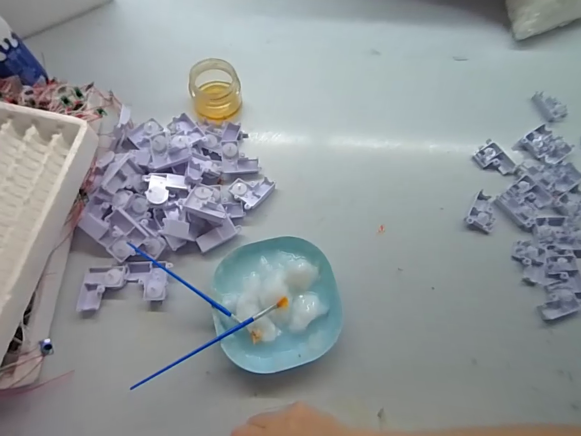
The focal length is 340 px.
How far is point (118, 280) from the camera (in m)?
0.363
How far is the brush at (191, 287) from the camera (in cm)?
34.8
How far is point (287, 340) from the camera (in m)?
0.357
